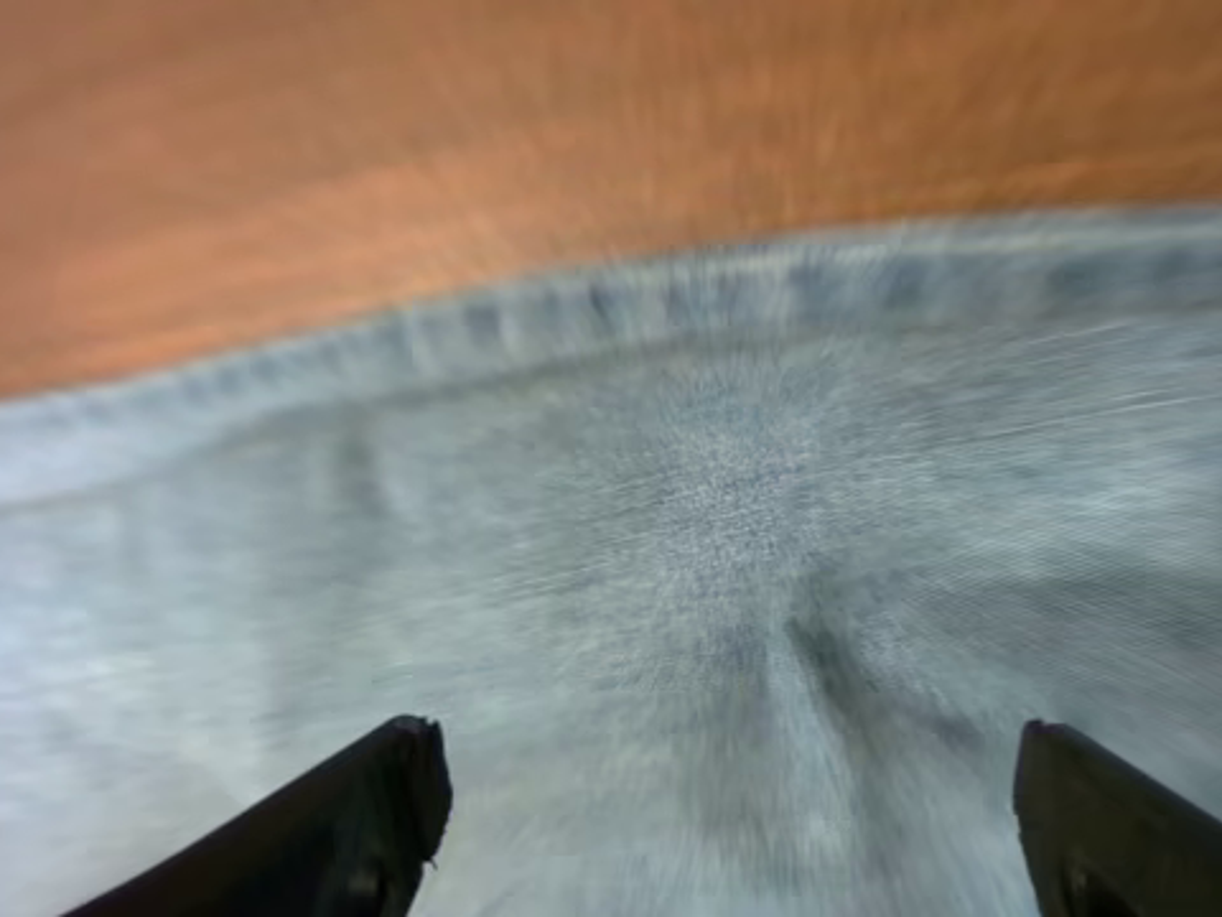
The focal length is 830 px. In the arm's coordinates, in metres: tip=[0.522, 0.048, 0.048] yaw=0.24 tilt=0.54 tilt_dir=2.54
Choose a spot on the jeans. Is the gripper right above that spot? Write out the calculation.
Jeans: at (747, 518)
Going straight down, the gripper lands at: (852, 641)
Offset right in the picture ≈ -0.020 m
Offset up in the picture ≈ 0.021 m
Picture right, in the arm's axes = (cos(yaw), sin(yaw)) = (cos(0.24), sin(0.24)) = (0.971, 0.238)
Picture up, in the arm's axes = (-sin(yaw), cos(yaw)) = (-0.238, 0.971)
Move = offset right × picture right + offset up × picture up = -0.020 × (0.971, 0.238) + 0.021 × (-0.238, 0.971) = (-0.024, 0.016) m
Goal = tip + move = (0.522, 0.048) + (-0.024, 0.016) = (0.498, 0.064) m
Length of the move = √((-0.024)² + 0.016²) = 0.029 m
Lined up (within 0.02 m)? 0.029 ≥ 0.02, so no
